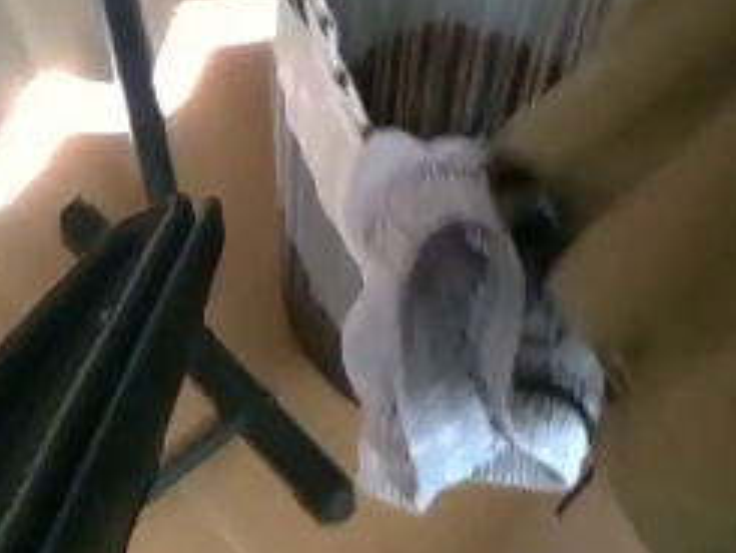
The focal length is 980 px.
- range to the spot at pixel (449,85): 0.950 m.
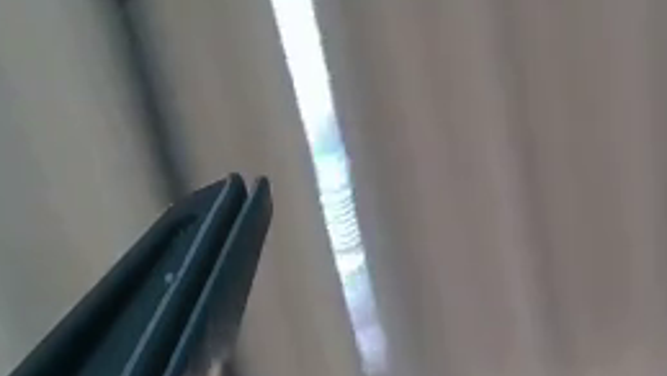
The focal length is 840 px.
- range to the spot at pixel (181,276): 0.186 m.
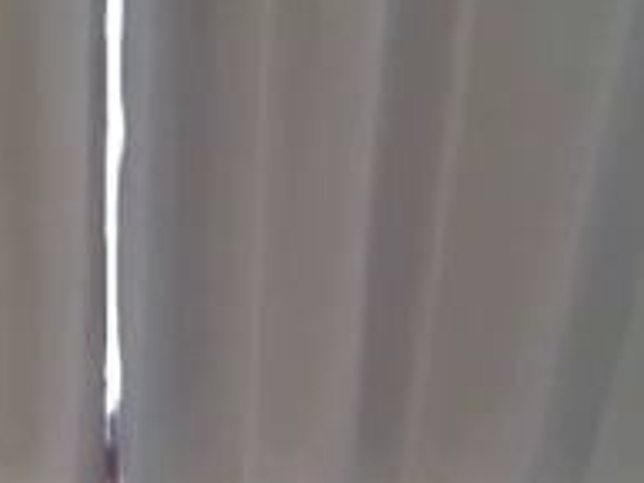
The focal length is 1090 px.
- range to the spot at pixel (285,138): 0.902 m.
